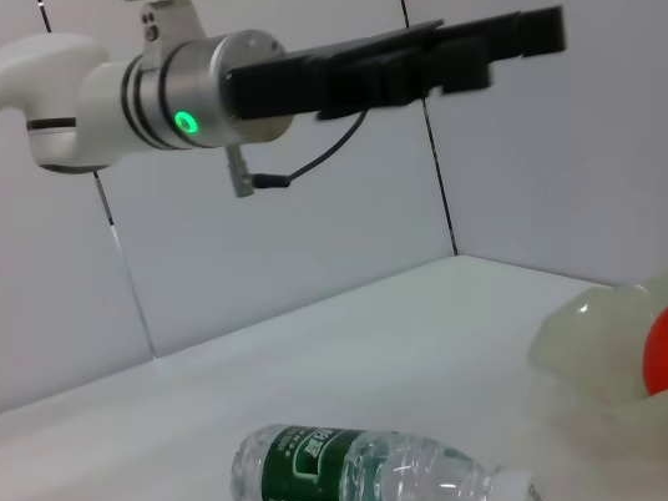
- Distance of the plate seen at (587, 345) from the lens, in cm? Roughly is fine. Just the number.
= 53
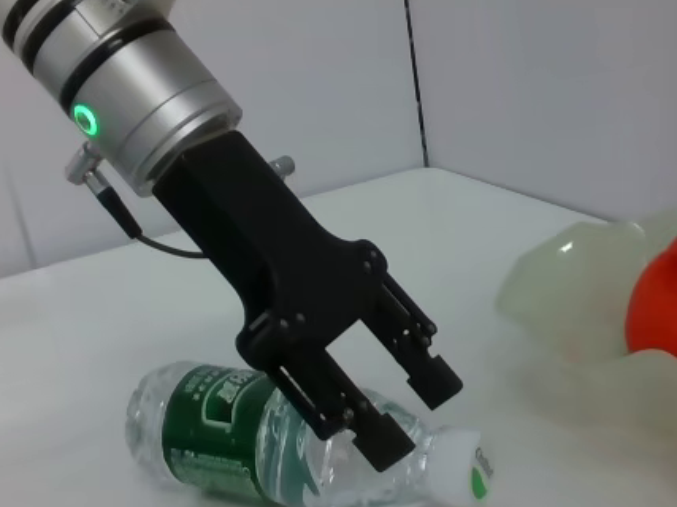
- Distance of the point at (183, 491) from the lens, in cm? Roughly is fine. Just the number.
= 48
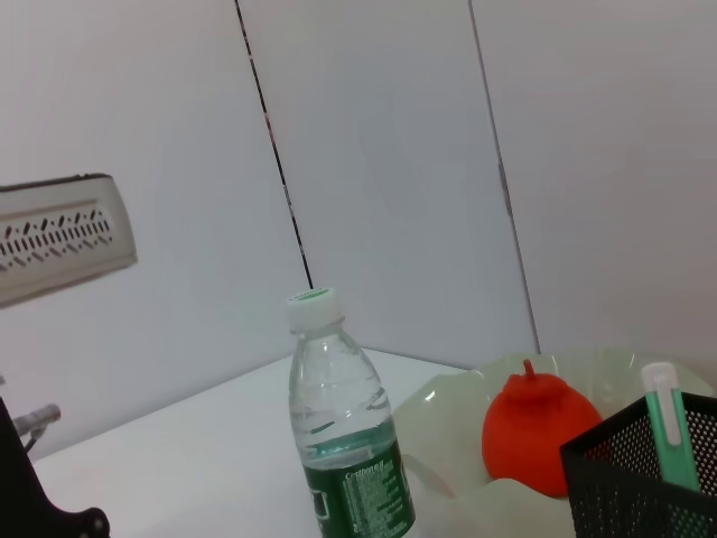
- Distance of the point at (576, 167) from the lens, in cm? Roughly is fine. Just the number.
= 54
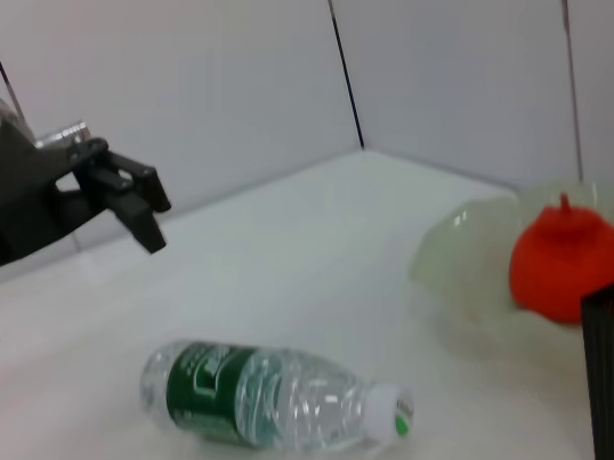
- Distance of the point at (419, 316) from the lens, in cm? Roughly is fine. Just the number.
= 54
